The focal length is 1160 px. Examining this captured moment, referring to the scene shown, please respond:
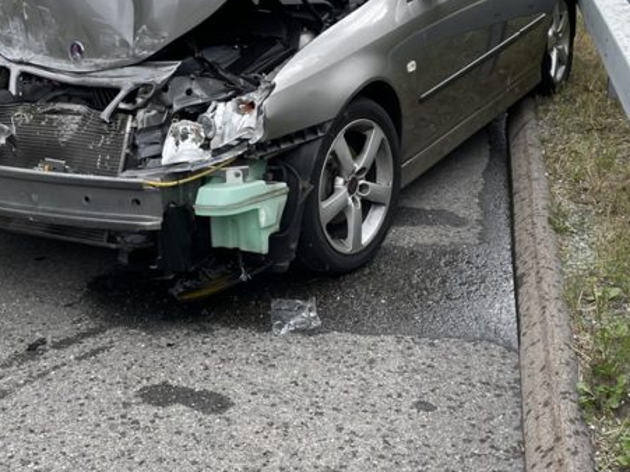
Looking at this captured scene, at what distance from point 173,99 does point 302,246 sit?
2.38 ft

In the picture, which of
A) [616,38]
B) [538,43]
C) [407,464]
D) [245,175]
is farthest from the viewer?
[538,43]

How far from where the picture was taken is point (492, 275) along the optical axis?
474 cm

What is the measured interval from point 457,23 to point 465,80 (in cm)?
31

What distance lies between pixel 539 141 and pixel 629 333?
7.58ft

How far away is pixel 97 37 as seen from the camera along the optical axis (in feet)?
14.4

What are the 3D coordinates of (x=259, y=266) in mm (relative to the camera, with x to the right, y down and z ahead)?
(-204, 109, 4242)

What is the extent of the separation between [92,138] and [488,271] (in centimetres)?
169

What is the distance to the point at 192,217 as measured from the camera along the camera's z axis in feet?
13.2

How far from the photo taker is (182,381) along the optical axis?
3.85 metres

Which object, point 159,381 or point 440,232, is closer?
point 159,381

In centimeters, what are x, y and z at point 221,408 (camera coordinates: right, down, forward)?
(-30, 54, 369)

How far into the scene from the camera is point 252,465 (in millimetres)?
3360

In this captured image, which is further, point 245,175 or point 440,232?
point 440,232

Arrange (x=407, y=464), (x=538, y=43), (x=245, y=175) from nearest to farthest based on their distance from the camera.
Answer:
1. (x=407, y=464)
2. (x=245, y=175)
3. (x=538, y=43)

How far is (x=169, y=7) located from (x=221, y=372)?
137cm

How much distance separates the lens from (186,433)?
139 inches

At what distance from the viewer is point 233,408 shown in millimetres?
3684

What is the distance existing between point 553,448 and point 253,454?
860mm

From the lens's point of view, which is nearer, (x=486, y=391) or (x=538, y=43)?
(x=486, y=391)

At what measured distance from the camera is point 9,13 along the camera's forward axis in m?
4.62

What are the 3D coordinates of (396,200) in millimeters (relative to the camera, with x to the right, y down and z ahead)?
(345, -152, 4934)

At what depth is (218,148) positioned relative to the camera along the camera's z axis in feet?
13.3
